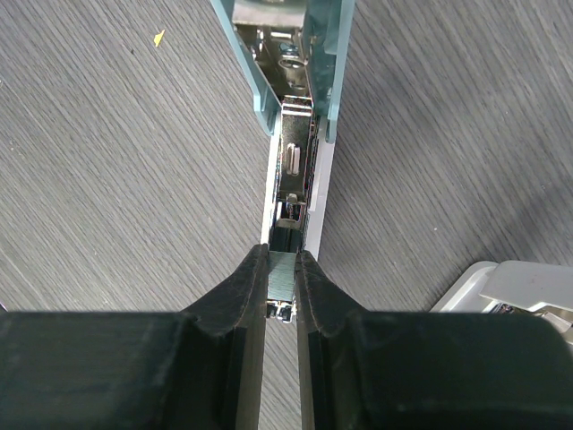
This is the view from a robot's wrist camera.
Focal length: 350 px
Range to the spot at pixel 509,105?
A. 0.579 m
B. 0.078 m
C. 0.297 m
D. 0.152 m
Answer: D.
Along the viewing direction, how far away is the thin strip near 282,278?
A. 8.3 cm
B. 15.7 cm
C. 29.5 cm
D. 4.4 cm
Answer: B.
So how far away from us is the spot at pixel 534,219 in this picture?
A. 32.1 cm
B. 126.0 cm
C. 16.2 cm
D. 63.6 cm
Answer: C.
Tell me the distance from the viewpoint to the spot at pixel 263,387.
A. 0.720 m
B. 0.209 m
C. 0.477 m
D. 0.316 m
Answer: B.
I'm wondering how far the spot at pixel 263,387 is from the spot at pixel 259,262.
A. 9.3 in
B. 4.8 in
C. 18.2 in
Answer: B.
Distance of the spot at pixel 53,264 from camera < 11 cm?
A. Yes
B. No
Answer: B.
